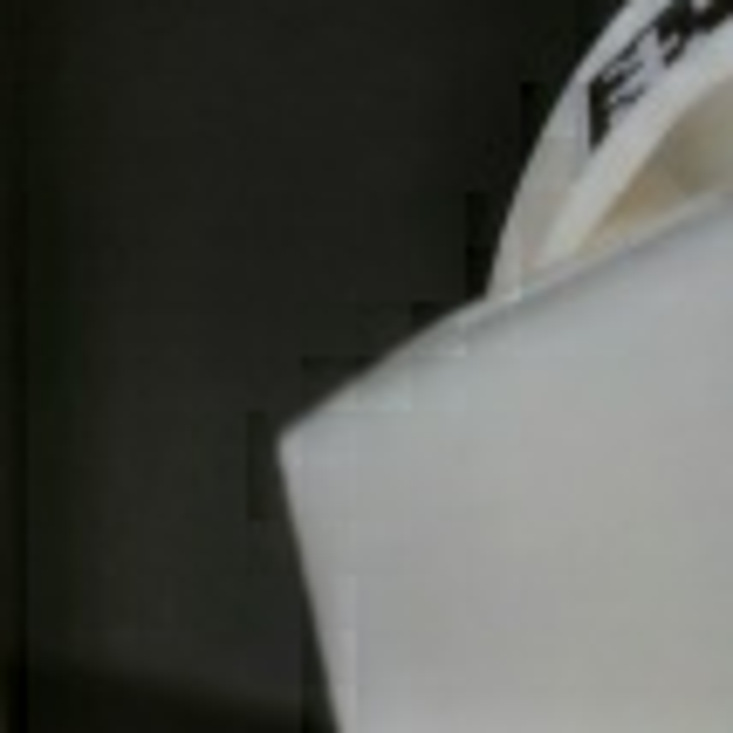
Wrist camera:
* **3D dist point (215,243) to point (318,3):** 2.7 centimeters
* **point (441,106) z-depth:** 15.8 centimeters
* **true distance point (44,140) to point (311,181):** 4.1 centimeters
* **measured depth of point (181,688):** 18.6 centimeters
* **point (311,181) distance to camera:** 16.3 centimeters
* **less depth (point (318,3) vs point (30,722)):** Point (318,3)
